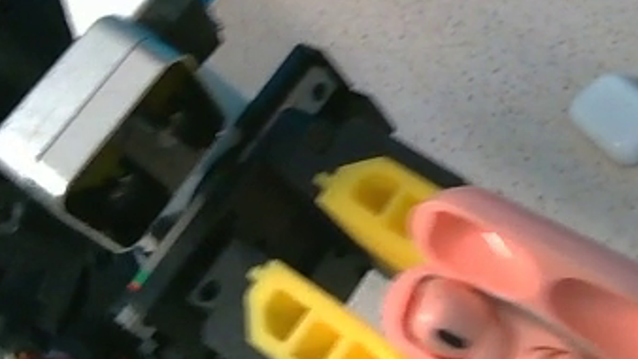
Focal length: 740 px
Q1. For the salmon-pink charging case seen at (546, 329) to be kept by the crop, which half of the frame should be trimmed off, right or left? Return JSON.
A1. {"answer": "left"}

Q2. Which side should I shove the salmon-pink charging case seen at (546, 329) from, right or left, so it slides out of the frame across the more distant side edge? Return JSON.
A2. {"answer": "right"}

